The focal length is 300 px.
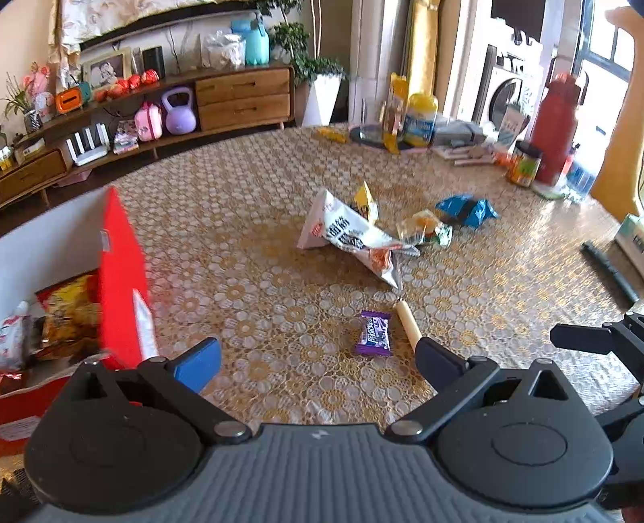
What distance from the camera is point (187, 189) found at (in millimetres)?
433

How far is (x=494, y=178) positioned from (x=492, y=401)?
57.0 cm

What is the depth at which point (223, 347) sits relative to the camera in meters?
0.255

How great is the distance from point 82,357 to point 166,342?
89mm

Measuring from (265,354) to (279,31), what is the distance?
5.756ft

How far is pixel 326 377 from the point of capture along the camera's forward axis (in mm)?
240

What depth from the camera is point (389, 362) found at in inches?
9.83

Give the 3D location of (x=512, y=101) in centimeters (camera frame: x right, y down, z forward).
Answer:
(132.9, -114.7, 151.3)

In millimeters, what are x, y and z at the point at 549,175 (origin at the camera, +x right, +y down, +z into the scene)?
(513, -207, 502)

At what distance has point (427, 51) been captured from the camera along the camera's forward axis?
1.260 meters

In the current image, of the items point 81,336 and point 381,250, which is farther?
point 381,250

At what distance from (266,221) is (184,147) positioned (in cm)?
156.5

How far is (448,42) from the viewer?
118.3 centimetres

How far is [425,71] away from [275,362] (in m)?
1.726

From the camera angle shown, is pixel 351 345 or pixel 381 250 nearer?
pixel 351 345

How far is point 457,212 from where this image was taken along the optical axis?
1.224 feet

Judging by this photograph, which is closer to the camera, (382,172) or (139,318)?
(139,318)

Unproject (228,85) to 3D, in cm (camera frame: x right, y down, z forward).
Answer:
(-46.2, -93.5, 128.8)

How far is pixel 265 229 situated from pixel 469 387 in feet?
1.072

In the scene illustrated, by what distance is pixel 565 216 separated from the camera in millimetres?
442

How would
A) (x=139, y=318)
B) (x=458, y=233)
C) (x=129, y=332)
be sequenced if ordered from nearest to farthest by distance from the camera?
(x=129, y=332)
(x=139, y=318)
(x=458, y=233)

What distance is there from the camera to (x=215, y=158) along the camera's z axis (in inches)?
19.89

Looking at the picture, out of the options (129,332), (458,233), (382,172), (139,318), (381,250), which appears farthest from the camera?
(382,172)
